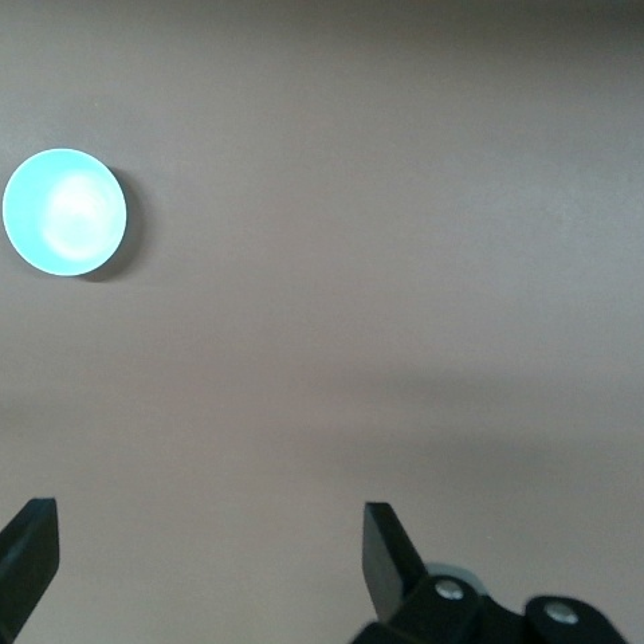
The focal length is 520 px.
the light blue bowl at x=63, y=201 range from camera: 533 millimeters
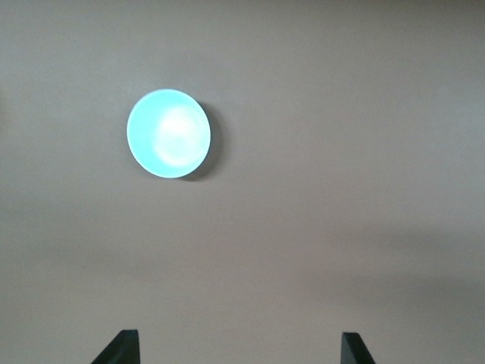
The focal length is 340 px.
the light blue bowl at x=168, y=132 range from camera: 515 millimeters
